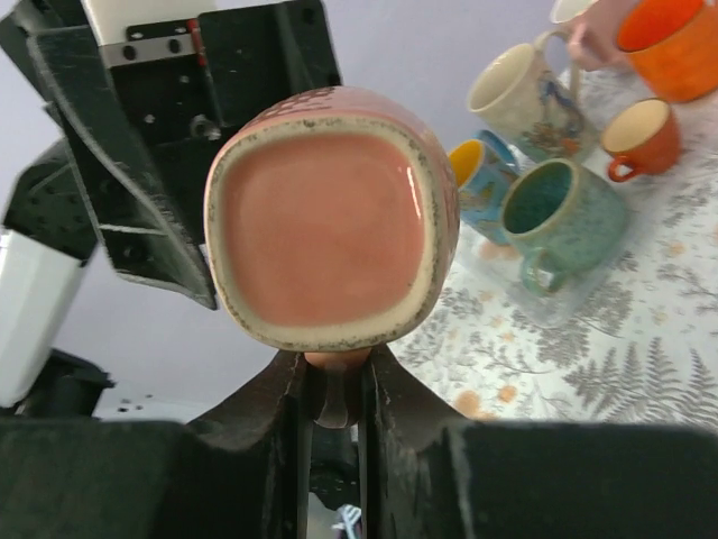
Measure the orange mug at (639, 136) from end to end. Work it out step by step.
Real size ≈ 6.8 cm
Edge pixels: (632, 106), (648, 173)
Size in the image = sqrt((648 - 632)^2 + (173 - 106)^2) = 69 px
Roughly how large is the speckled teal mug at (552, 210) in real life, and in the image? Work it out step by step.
Real size ≈ 12.0 cm
Edge pixels: (528, 172), (589, 267)
Size in the image = sqrt((589 - 528)^2 + (267 - 172)^2) = 113 px
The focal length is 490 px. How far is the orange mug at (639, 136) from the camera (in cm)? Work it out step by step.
Depth = focal length * real size / size in the image = 490 * 6.8 / 69 = 48.3 cm
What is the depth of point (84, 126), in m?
0.179
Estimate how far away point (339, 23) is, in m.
0.670
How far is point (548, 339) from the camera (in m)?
0.494
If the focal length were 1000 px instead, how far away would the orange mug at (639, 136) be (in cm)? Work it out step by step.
Depth = focal length * real size / size in the image = 1000 * 6.8 / 69 = 98.6 cm
